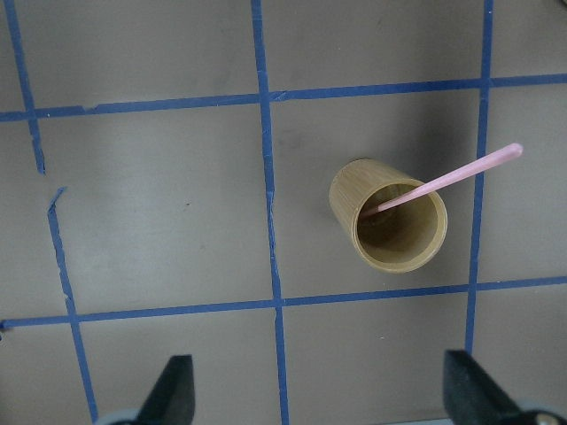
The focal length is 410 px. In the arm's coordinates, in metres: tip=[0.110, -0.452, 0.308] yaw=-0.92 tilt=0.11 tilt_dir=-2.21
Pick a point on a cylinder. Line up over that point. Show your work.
Cylinder: pixel (390, 221)
Where the gripper would land: (288, 209)
Gap right in the picture: about 0.111 m
Gap up in the picture: about -0.010 m
Picture right, in the arm's axes = (cos(yaw), sin(yaw)) = (cos(-0.92), sin(-0.92)) = (0.606, -0.796)
Picture up, in the arm's axes = (-sin(yaw), cos(yaw)) = (0.796, 0.606)
Move = gap right * picture right + gap up * picture up = 0.111 * (0.606, -0.796) + (-0.010) * (0.796, 0.606) = (0.059, -0.094) m
New position = tip + move = (0.110, -0.452) + (0.059, -0.094) = (0.169, -0.546) m
Distance to move = sqrt(0.059^2 + (-0.094)^2) = 0.111 m
Lined up already (within 0.02 m)? 0.111 >= 0.02, so no
